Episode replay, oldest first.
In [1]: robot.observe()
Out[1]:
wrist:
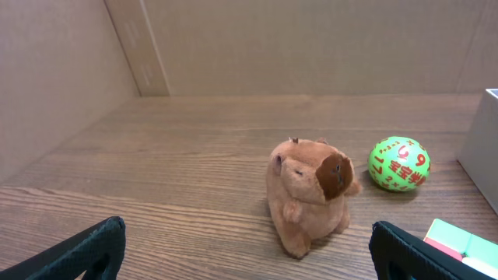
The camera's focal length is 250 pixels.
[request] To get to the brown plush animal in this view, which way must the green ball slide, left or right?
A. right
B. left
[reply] B
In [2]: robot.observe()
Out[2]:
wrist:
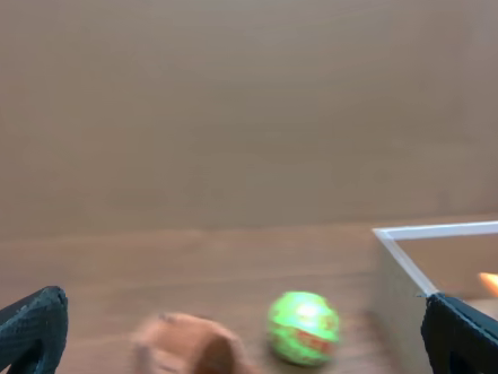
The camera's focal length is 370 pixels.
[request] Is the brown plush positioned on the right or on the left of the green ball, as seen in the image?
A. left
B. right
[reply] A
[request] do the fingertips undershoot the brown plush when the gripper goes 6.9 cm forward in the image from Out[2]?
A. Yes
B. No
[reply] A
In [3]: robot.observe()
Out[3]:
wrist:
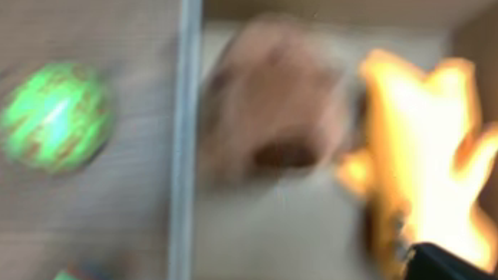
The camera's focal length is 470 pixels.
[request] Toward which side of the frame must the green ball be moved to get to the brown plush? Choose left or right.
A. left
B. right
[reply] B
